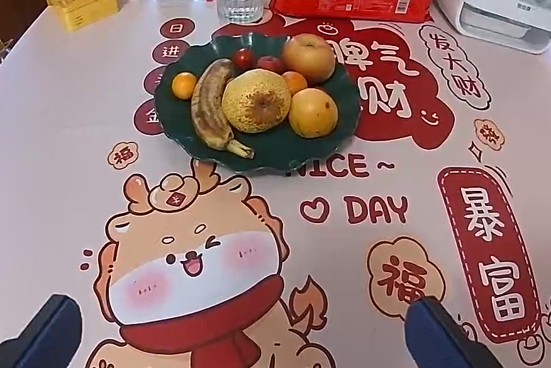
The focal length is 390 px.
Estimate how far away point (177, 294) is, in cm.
32.7
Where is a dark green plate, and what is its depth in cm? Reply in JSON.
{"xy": [280, 150], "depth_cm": 40.9}
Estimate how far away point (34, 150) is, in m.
0.427
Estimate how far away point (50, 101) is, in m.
0.479
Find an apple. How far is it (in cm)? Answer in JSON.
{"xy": [309, 53], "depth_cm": 43.4}
